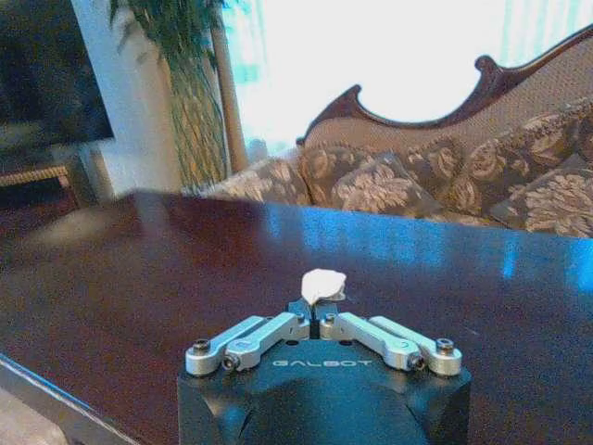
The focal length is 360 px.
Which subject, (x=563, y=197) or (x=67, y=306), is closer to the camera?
(x=67, y=306)

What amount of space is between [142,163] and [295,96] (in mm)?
1255

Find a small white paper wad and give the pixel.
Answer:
(323, 285)

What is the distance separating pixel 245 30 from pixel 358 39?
2.733 feet

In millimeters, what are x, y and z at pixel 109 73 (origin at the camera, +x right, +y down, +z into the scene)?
(-1227, -1020, 2425)

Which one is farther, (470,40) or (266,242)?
(470,40)

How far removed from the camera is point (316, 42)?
2.307 m

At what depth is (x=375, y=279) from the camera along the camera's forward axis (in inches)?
17.08

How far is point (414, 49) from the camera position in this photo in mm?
2066

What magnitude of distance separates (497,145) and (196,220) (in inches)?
46.31

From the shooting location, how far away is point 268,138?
109.72 inches

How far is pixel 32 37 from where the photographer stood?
1.912m

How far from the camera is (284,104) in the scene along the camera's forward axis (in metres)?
2.598

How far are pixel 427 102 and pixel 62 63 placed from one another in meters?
2.102

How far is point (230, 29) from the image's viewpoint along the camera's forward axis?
2.519 meters

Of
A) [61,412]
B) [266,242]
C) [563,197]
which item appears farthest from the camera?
[563,197]

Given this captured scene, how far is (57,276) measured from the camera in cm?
52.5

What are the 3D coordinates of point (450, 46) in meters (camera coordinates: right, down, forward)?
(0.876, -0.982, 1.980)
